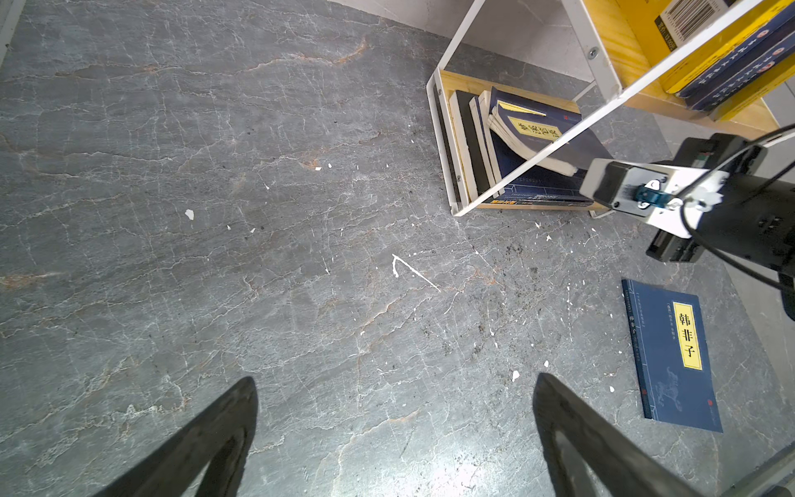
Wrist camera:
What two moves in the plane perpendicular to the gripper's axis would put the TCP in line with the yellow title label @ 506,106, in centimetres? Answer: It's 13.7 centimetres to the right and 6.8 centimetres up in the gripper's frame.
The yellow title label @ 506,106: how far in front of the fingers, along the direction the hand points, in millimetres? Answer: Roughly 303 millimetres ahead of the tips.
